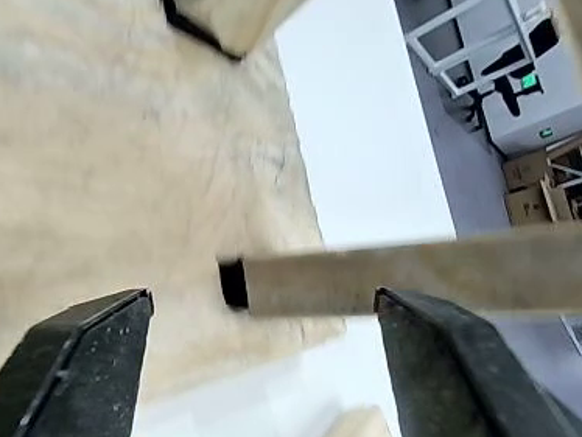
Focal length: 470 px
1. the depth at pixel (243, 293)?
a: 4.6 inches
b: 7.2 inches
b
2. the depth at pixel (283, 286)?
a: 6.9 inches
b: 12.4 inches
a
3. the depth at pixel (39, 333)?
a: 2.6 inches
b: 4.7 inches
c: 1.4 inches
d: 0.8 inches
a
